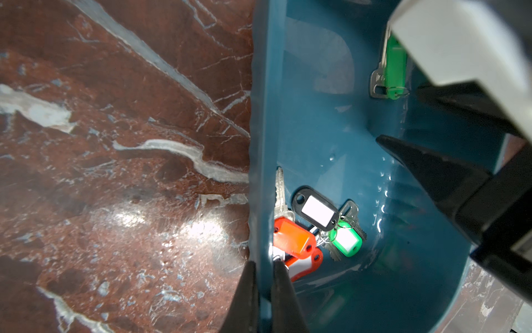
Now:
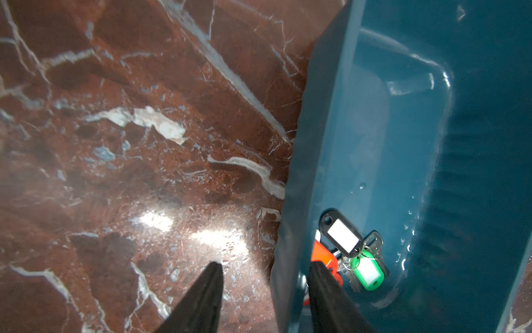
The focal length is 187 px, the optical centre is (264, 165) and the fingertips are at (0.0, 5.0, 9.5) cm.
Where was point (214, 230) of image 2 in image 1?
[143, 230]
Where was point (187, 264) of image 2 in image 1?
[117, 274]
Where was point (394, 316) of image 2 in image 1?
[373, 274]
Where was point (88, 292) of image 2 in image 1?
out of view
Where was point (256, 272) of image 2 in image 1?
[207, 265]
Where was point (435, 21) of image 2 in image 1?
out of view
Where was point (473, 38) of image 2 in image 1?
out of view
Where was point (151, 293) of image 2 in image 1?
[76, 314]
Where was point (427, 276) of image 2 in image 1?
[400, 232]
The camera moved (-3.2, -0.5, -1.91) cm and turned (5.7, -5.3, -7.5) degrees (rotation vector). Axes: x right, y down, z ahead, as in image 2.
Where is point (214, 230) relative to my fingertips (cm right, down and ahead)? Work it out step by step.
In image 1: (143, 230)
Lens distortion: small
Without the rotation = (143, 230) rotated by (-5.7, 5.3, 7.5) degrees = (154, 232)
Parallax in x = 154 - 214 = -60 px
Pixels from centre = 154 - 264 = -110 px
Depth = (focal length * move right - pixels from centre * move ahead) / parallax = (187 * (-3.2) - (-110) * (-1.91)) / (-60) = (-598.4 - 210.1) / (-60) = -808.5 / (-60) = 13.5 cm
Right of the camera: about -3.7 cm
Down from the camera: about 4.4 cm
Offset = (right, down, depth) - fingertips = (-3.7, 4.4, 13.5) - (0.0, 5.0, 9.5) = (-3.7, -0.6, 4.0) cm
Between the fingers? no
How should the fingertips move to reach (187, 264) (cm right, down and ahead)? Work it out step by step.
In image 1: (117, 274)
Lens distortion: small
Without the rotation = (117, 274) rotated by (-5.7, 5.3, 7.5) degrees = (122, 272)
Parallax in x = 122 - 187 = -65 px
Pixels from centre = 122 - 264 = -142 px
Depth = (focal length * move right - pixels from centre * move ahead) / parallax = (187 * (-3.2) - (-142) * (-1.91)) / (-65) = (-598.4 - 271.22) / (-65) = -869.62 / (-65) = 13.4 cm
Right of the camera: about -5.6 cm
Down from the camera: about 6.6 cm
Offset = (right, down, depth) - fingertips = (-5.6, 6.6, 13.4) - (0.0, 5.0, 9.5) = (-5.6, 1.6, 3.9) cm
Between the fingers? no
